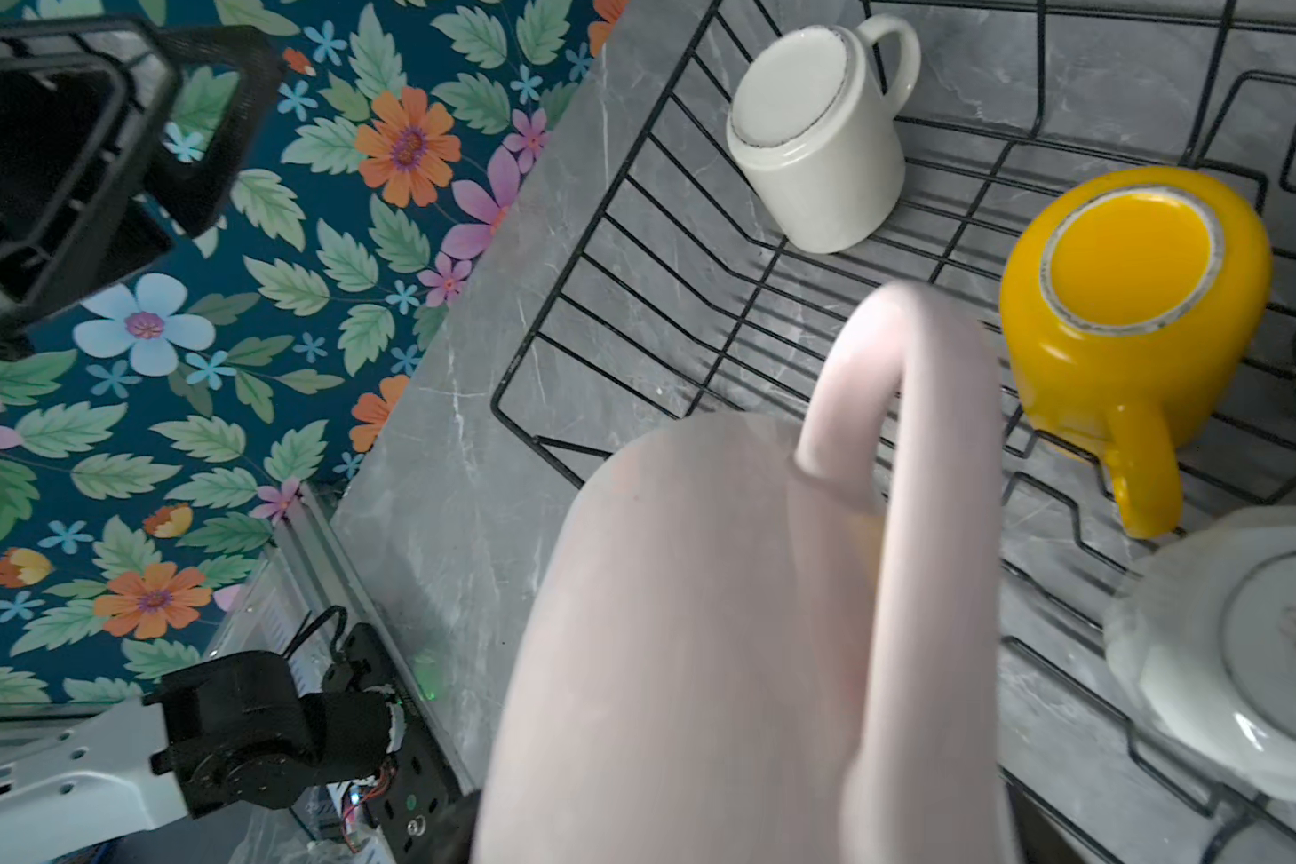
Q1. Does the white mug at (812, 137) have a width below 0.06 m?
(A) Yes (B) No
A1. (B)

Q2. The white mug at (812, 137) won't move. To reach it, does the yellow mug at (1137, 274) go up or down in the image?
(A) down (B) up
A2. (B)

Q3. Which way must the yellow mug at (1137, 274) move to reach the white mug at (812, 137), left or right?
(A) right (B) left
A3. (B)

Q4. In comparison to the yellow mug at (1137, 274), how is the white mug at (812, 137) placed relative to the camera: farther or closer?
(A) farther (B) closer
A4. (A)

